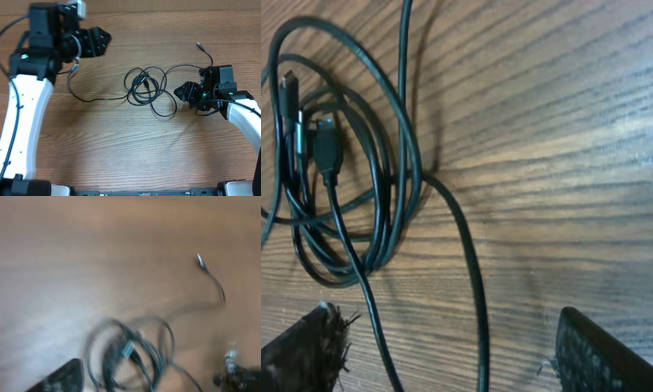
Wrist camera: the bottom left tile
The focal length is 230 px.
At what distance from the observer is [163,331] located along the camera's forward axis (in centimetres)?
46.1

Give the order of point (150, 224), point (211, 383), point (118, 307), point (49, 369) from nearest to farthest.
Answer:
1. point (49, 369)
2. point (118, 307)
3. point (211, 383)
4. point (150, 224)

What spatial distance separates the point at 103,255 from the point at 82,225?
0.232 ft

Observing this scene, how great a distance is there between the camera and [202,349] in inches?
19.07

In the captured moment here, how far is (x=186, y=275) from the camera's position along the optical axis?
20.89 inches

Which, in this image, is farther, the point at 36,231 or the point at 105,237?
the point at 105,237

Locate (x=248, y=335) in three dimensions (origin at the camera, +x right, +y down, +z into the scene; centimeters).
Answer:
(29.6, 10.4, 55.5)

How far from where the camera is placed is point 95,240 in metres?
0.462

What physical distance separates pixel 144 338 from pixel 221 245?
358 mm

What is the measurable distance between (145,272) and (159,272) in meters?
0.033

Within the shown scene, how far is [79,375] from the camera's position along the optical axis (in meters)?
0.095

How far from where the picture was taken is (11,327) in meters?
0.361

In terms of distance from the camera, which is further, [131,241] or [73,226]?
[131,241]

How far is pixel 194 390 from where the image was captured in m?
0.448

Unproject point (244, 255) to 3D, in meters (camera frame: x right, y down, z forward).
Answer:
(0.333, -0.112, 0.644)

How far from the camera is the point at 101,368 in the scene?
1.288 ft

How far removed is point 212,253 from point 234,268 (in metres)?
0.079

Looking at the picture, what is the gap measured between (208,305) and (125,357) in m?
0.239

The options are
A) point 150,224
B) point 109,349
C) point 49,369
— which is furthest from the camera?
point 150,224

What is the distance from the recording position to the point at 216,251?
1.963 ft

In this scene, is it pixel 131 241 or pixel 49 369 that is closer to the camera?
pixel 49 369

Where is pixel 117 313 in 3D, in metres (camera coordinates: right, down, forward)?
(-0.022, 0.036, 0.434)

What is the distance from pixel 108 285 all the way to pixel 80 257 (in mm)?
73
